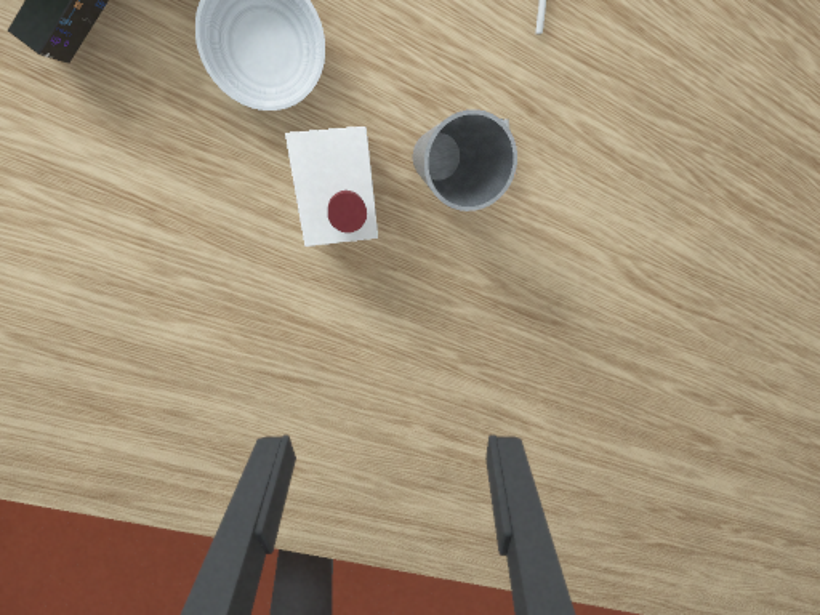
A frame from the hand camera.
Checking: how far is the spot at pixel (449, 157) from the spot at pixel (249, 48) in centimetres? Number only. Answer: 18.7
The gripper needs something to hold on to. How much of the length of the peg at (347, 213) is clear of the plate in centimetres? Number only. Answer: 2.0
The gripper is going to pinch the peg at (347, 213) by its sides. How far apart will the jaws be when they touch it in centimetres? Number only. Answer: 3.0
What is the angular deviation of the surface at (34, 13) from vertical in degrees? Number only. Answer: 90
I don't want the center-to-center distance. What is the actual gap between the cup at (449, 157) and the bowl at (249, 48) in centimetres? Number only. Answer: 9.3
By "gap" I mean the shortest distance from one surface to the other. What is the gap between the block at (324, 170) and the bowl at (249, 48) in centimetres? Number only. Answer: 1.9
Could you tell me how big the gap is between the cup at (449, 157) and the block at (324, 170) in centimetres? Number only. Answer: 3.8
